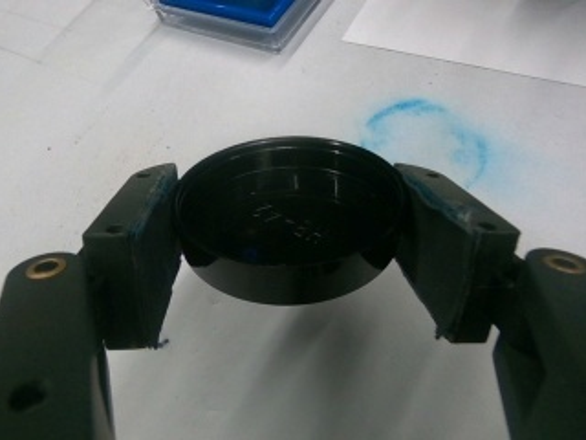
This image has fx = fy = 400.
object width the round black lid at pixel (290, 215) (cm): 5
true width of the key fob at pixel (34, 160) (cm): no key fob visible
